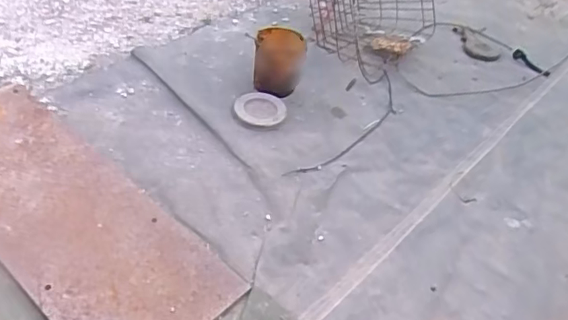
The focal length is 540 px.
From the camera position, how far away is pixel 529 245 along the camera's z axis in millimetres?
1027

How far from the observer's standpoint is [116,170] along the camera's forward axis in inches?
40.72

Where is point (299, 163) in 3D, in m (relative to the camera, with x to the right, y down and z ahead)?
(0.031, 0.007, 1.090)

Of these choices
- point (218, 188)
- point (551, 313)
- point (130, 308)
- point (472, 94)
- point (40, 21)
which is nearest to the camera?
point (130, 308)

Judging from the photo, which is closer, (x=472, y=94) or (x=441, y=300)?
(x=441, y=300)

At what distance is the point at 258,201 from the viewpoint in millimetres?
1021

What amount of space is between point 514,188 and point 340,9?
1.918ft

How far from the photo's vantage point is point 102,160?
1.055 meters

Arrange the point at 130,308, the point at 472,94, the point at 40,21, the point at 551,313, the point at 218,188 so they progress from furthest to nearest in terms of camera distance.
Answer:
the point at 40,21
the point at 472,94
the point at 218,188
the point at 551,313
the point at 130,308

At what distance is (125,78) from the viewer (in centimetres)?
127.7

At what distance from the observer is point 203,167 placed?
3.551ft

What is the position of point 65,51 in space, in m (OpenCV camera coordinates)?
(-0.569, -0.282, 1.383)

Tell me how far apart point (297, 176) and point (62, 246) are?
44.6cm

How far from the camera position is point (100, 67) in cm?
133.5

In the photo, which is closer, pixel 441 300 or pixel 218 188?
pixel 441 300

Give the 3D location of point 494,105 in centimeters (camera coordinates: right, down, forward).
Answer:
(50.6, -13.1, 129.4)

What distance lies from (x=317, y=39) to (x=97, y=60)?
569 mm

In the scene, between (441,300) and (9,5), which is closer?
(441,300)

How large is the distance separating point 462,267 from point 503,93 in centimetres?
57.9

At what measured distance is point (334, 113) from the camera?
1.240m

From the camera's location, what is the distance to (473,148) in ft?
3.847

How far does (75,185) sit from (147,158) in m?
0.150

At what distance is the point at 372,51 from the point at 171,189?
2.206 feet
